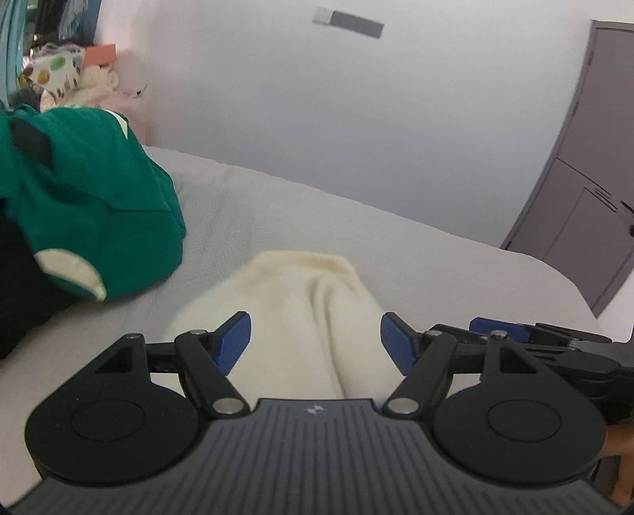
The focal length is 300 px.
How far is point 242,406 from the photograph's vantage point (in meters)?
0.061

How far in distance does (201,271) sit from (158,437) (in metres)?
0.422

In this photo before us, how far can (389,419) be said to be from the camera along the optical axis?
0.056 m

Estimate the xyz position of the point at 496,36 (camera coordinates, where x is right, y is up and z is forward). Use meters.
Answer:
(0.962, 1.151, 1.062)

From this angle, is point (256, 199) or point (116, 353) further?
point (256, 199)

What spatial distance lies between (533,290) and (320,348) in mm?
631

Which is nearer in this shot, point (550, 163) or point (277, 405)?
point (277, 405)

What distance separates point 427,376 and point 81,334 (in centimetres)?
39.5

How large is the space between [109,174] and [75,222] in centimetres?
8.6

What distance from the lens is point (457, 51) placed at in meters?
1.166

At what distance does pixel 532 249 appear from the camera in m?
1.462

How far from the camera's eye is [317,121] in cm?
147.7

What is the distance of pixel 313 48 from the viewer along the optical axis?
4.124 ft

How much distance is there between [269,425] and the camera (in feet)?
0.179

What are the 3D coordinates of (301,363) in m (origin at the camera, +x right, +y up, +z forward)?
(-0.017, -0.125, 0.317)

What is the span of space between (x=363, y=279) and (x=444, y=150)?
1.301 m

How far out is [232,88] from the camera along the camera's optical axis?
139.8 centimetres

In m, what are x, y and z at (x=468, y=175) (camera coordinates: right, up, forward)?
(0.883, 0.446, 1.544)

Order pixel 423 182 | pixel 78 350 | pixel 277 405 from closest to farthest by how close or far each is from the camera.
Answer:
pixel 277 405 → pixel 78 350 → pixel 423 182

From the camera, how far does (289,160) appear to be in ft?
5.269

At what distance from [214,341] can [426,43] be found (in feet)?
5.384

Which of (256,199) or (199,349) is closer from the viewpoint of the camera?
(199,349)

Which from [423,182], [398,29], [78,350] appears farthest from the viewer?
[423,182]
